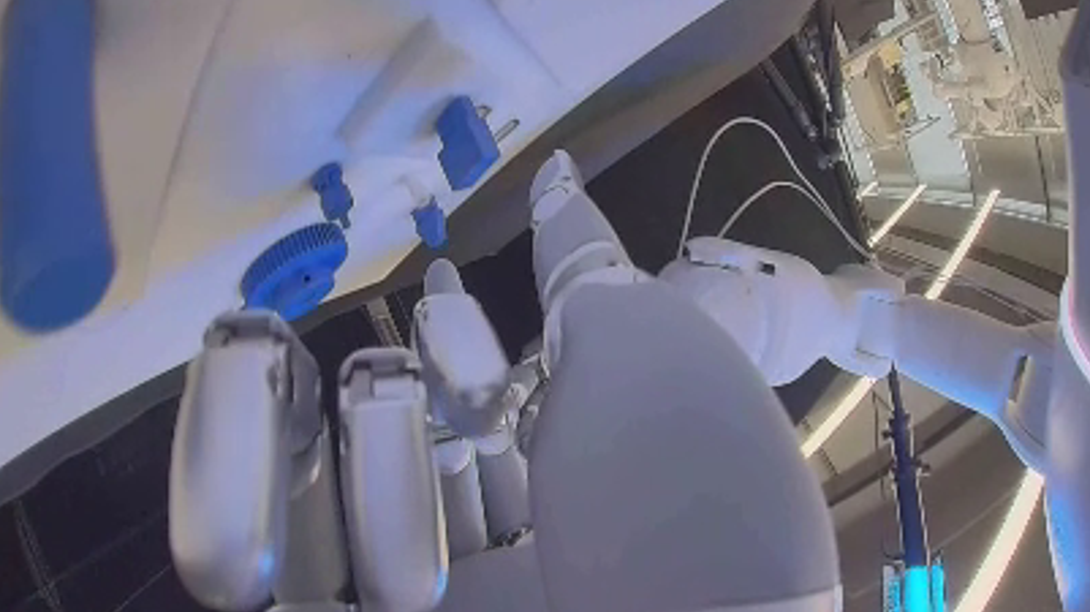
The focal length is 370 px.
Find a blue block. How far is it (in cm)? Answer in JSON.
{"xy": [468, 148], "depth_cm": 13.7}
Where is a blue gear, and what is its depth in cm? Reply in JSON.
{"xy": [297, 270], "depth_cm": 15.5}
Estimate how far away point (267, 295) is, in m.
0.149
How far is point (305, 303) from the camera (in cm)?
17.4
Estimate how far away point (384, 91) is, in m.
0.108
